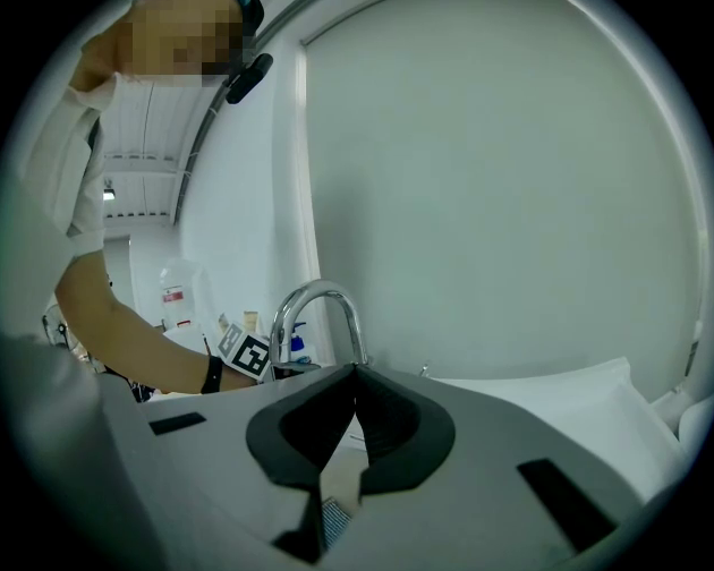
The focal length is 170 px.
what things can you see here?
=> there's a curved chrome faucet, a white sink or basin, a person in a light top, a black and white marker, a bottle with a blue top and a grey gripper with black jaws.
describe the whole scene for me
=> a fisheye view from a gripper looks toward a shiny curved tap in front of a plain pale panel. a person with a blurred face leans in from the left, with an arm reaching behind the gripper near a black and white square marker. white walls and a ribbed ceiling show in the background.
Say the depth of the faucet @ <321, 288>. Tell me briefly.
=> Seen from the camera, the faucet @ <321, 288> lies at a depth of 210 mm.
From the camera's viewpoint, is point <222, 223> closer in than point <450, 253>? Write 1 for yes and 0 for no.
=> 0
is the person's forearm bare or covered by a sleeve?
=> mostly bare
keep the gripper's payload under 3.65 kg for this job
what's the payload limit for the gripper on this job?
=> the payload limit is 3.65 kg.
